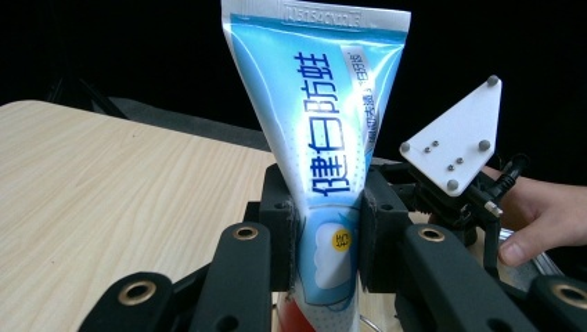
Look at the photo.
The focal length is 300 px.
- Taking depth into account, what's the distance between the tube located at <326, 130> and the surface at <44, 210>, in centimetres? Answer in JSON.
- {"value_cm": 28.1}
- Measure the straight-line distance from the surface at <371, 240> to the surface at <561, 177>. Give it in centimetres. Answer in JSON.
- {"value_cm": 157.1}
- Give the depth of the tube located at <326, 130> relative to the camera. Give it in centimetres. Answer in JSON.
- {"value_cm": 8.5}
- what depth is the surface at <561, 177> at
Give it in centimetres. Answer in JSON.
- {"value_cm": 122.0}
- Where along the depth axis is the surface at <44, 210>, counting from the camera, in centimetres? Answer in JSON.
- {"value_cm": 25.3}
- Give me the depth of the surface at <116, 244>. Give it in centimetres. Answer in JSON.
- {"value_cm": 24.1}
